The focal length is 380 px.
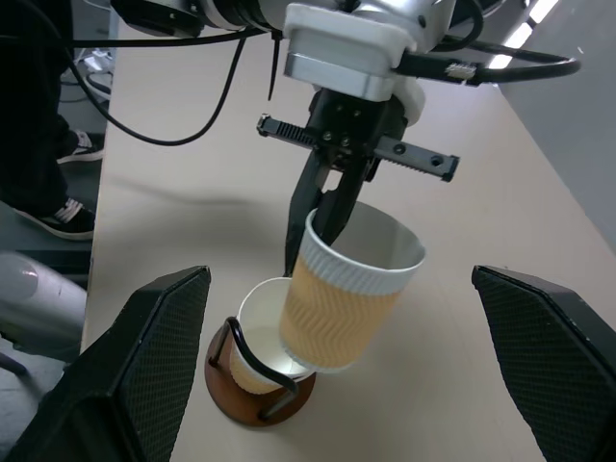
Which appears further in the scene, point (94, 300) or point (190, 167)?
point (190, 167)

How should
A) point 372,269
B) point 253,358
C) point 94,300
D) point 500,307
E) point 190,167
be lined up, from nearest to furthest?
1. point 500,307
2. point 372,269
3. point 253,358
4. point 94,300
5. point 190,167

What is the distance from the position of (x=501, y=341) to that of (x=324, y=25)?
0.415 ft

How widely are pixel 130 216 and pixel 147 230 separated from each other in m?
0.03

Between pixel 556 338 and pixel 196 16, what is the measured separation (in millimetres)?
307

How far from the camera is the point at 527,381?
0.259 ft

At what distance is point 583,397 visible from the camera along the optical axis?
2.50 inches

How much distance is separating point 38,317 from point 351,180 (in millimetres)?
462

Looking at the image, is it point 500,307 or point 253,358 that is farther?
point 253,358

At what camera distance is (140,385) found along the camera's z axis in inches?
2.46

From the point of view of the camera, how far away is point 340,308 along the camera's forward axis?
0.20m

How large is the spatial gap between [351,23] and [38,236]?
4.178ft

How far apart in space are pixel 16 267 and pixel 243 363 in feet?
1.17

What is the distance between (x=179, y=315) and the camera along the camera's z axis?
81 mm

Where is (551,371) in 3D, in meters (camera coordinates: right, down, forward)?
(0.048, 0.027, 0.072)

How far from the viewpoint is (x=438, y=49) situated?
0.23 meters

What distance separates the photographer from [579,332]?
6.7 centimetres

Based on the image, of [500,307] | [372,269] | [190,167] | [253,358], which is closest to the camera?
[500,307]

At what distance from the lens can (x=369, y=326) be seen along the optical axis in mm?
214

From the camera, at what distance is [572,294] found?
7.7 centimetres

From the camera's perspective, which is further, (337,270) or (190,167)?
(190,167)

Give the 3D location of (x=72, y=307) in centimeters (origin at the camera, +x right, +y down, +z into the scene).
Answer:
(-30.9, 10.1, 50.6)

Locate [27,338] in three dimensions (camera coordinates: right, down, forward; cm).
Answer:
(-36.1, 13.8, 49.2)
